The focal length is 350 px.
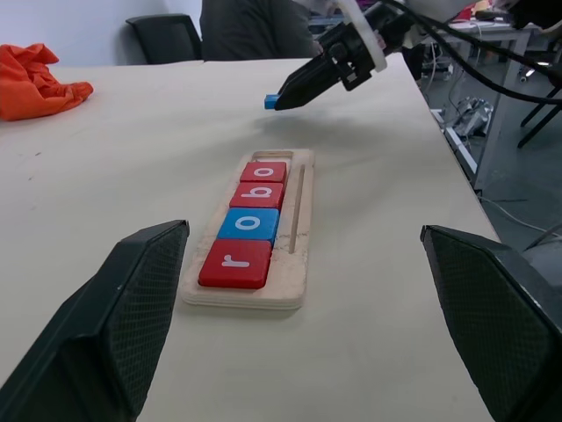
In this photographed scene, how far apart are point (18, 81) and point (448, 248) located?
50.9 centimetres

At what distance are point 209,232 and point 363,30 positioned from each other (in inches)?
7.68

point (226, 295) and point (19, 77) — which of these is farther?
point (19, 77)

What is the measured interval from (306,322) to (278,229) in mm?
57

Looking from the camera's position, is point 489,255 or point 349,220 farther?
point 349,220

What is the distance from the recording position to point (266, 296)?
0.150 m

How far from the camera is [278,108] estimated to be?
34.2cm

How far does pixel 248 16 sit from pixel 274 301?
1.040m

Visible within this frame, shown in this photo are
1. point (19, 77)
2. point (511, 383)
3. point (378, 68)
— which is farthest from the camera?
point (19, 77)

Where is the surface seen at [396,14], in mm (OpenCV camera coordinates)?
(96, -167, 284)

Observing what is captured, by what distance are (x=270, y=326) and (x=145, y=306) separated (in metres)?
0.082

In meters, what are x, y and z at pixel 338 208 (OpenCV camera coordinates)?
(0.036, -0.004, 0.216)

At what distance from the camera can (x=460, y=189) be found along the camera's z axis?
232 mm

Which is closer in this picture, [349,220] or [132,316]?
[132,316]

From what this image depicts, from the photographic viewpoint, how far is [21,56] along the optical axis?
1.409 feet

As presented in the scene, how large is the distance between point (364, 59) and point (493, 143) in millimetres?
1277

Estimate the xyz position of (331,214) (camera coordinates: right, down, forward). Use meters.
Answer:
(0.031, 0.000, 0.211)

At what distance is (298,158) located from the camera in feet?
0.874

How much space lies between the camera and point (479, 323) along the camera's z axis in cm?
7.3

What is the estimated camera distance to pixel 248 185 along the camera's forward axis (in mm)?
221

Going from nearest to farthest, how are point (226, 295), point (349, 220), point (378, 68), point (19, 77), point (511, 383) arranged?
point (511, 383) < point (226, 295) < point (349, 220) < point (378, 68) < point (19, 77)

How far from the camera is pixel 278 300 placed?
149mm

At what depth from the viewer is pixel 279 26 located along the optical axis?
3.192 ft
